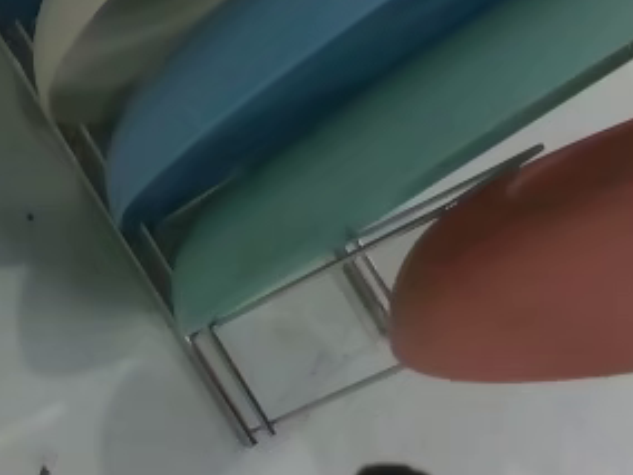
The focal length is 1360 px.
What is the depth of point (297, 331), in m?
0.462
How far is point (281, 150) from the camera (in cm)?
32.1
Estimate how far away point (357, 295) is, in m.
0.486
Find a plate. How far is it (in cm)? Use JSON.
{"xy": [593, 14], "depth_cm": 28.0}
